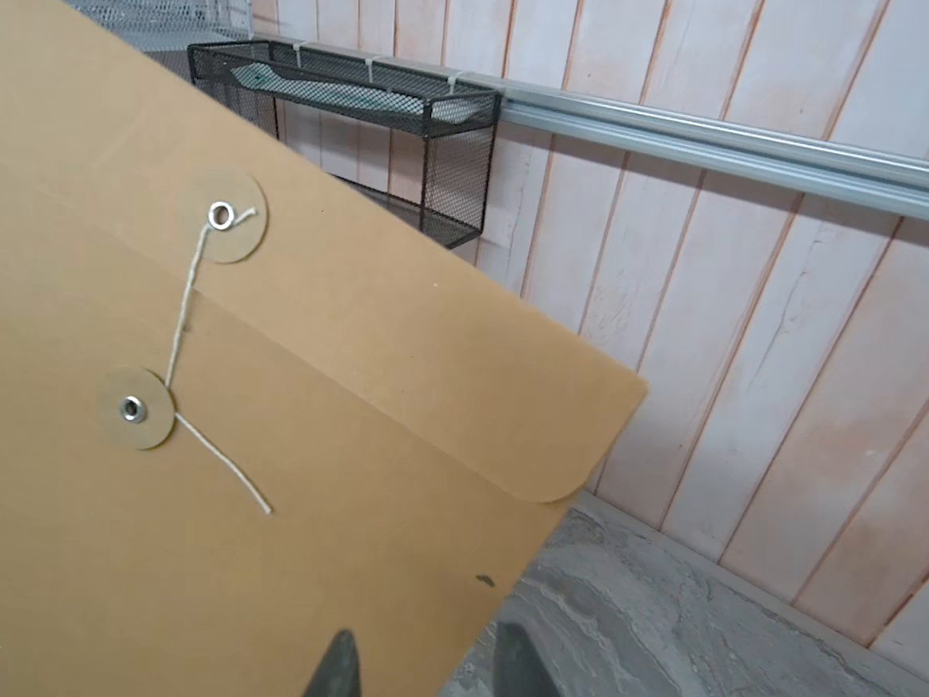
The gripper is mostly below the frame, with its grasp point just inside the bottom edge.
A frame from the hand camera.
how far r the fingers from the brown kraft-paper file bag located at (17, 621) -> 16.1 centimetres
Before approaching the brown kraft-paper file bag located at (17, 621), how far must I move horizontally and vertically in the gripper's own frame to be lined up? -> 13.7 centimetres left, 6.3 centimetres down
